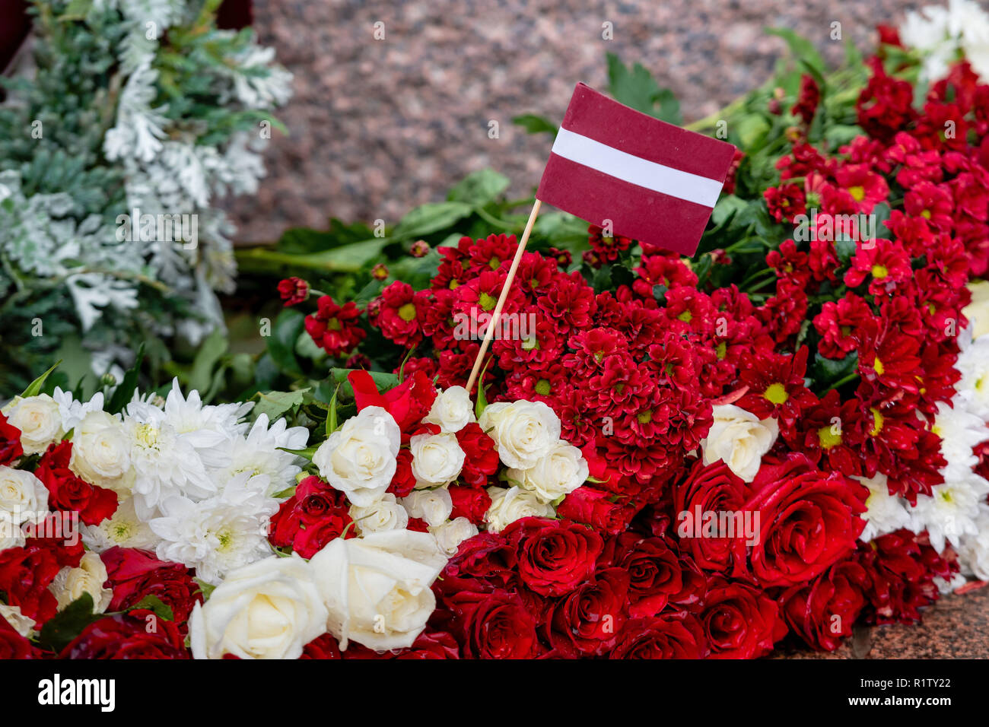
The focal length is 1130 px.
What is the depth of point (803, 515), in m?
0.552
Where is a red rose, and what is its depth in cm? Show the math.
Location: (802, 520)
Edges: (770, 586), (824, 473)
Apparent size = sqrt((824 - 770)^2 + (586 - 473)^2) = 125 px
Physical size ≈ 6.1 cm
Depth = focal length * physical size / apparent size = 1130 * 6.1 / 125 = 55.1 cm
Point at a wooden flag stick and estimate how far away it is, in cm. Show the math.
Location: (503, 296)
Edges: (467, 392), (538, 200)
Apparent size = sqrt((538 - 467)^2 + (392 - 200)^2) = 205 px
Physical size ≈ 9.9 cm
Depth = focal length * physical size / apparent size = 1130 * 9.9 / 205 = 54.6 cm
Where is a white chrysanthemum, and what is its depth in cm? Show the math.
Location: (216, 529)
Edges: (157, 545), (277, 509)
Apparent size = sqrt((277 - 157)^2 + (545 - 509)^2) = 125 px
Physical size ≈ 5.6 cm
Depth = focal length * physical size / apparent size = 1130 * 5.6 / 125 = 50.6 cm
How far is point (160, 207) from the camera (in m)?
0.771
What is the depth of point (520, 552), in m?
0.524
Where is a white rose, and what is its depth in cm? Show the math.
Location: (260, 612)
Edges: (189, 639), (319, 591)
Apparent size = sqrt((319 - 189)^2 + (639 - 591)^2) = 139 px
Physical size ≈ 5.6 cm
Depth = focal length * physical size / apparent size = 1130 * 5.6 / 139 = 45.5 cm
